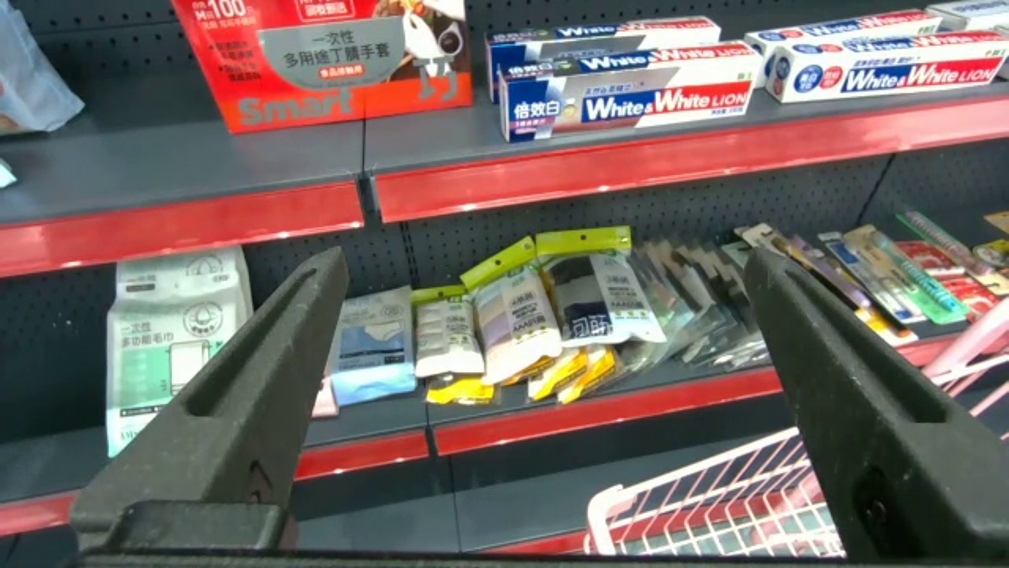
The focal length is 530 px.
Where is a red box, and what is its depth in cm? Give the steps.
Location: (309, 62)
Edges: (201, 67), (469, 67)
Size in the image = 469 - 201 = 268 px
Physical size ≈ 23.5 cm
Depth = focal length · physical size / size in the image = 530 · 23.5 / 268 = 46.5 cm
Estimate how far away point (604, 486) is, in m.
1.048
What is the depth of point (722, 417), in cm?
112.3
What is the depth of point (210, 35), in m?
0.444
